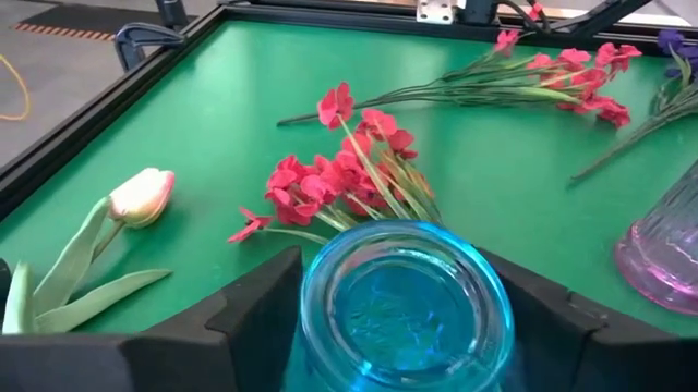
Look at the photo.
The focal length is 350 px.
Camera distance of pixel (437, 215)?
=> 23.1 cm
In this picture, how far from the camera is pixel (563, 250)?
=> 24.2 cm
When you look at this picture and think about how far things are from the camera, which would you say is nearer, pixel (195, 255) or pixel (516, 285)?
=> pixel (516, 285)
